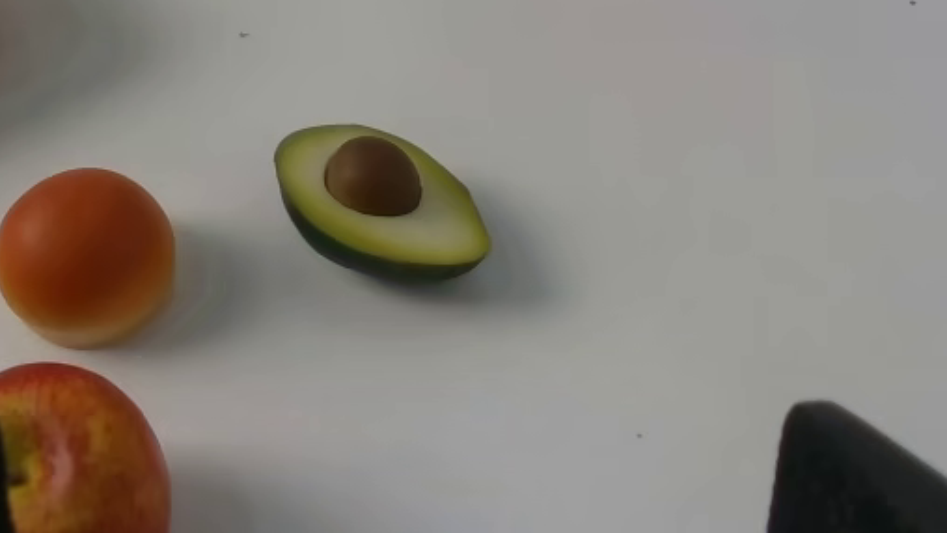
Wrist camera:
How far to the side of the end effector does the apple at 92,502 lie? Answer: left 0.071 m
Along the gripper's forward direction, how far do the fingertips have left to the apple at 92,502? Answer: 0.159 m
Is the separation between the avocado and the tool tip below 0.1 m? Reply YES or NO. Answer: NO
